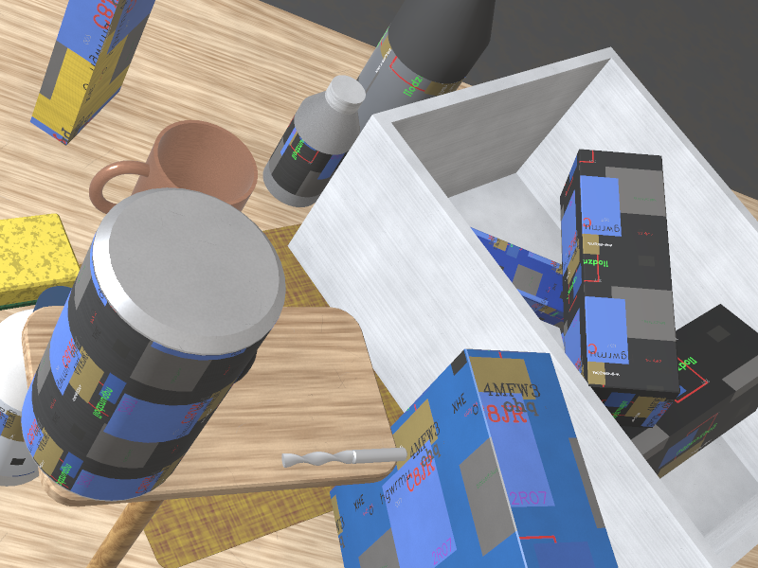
How long is the box @ (620, 283) physically? (Unit: cm) Answer in JSON. -> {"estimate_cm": 20.7}
Am I right that the can is wider than 3 cm? Answer in JSON. -> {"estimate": true}
Between the can and the box @ (620, 283), what's closest to the camera? Answer in JSON. -> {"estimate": "can"}
Which lies at a shorter distance from the camera: the drill bit or the bottle @ (315, 143)? Answer in JSON. -> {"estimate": "drill bit"}
